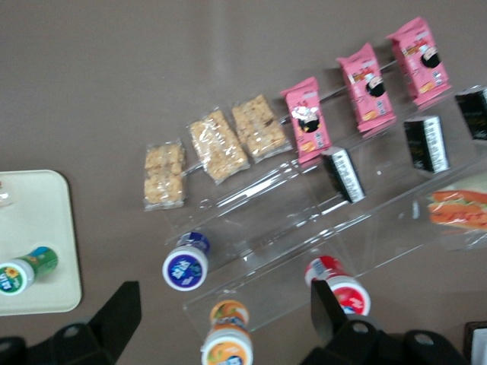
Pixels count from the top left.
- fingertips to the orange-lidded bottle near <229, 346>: 20.4cm
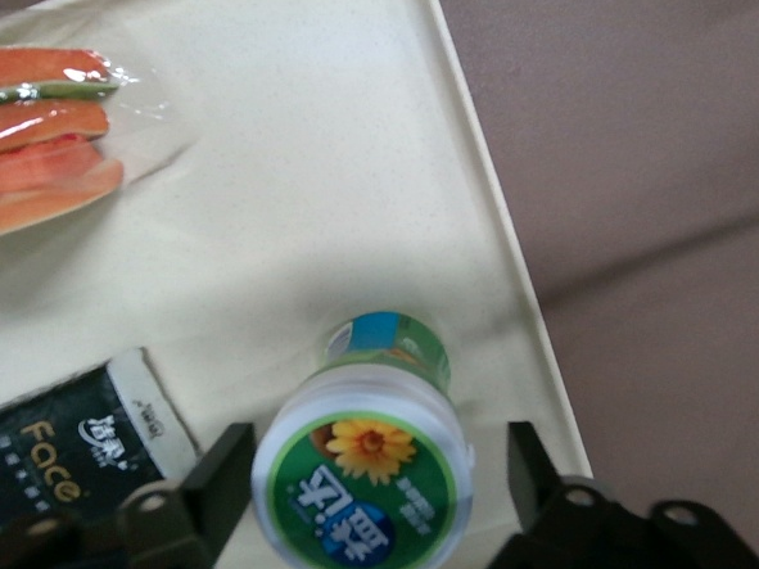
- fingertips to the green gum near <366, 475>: 4.2cm
